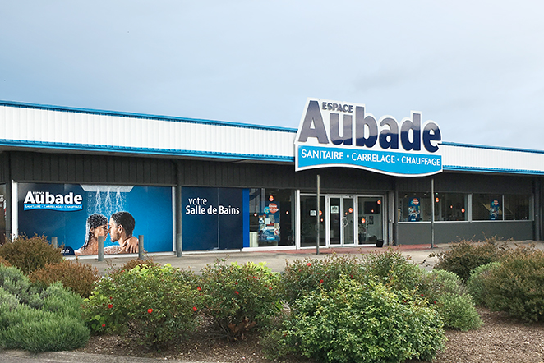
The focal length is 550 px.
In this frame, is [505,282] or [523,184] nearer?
[505,282]

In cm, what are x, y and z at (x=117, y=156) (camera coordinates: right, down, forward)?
(-537, -86, 1917)

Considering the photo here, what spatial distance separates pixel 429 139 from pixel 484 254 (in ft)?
44.5

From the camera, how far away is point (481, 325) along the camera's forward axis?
8240 mm

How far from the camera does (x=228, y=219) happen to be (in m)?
21.5

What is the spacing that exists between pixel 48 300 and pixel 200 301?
2725mm

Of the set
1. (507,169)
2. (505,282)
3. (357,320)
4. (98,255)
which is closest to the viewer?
(357,320)

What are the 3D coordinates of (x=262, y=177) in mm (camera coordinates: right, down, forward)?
(-381, -147, 22272)

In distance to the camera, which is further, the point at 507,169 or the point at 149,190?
the point at 507,169

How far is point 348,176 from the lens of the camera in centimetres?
2462

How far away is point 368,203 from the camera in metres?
25.7

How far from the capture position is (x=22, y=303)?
822cm

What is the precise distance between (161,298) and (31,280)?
12.9 feet

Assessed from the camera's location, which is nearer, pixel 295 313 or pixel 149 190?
pixel 295 313

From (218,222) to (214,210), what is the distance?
481 mm

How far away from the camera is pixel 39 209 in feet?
58.8

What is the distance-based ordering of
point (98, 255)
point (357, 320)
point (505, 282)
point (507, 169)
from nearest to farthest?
1. point (357, 320)
2. point (505, 282)
3. point (98, 255)
4. point (507, 169)

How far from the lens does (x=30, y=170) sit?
17.7 metres

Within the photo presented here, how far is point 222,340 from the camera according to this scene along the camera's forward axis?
7.37 m

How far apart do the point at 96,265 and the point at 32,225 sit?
288 centimetres

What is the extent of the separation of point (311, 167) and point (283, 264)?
5596 millimetres

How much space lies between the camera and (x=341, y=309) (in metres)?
6.58

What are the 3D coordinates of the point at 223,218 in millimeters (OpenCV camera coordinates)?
(-1897, 1455, 21343)
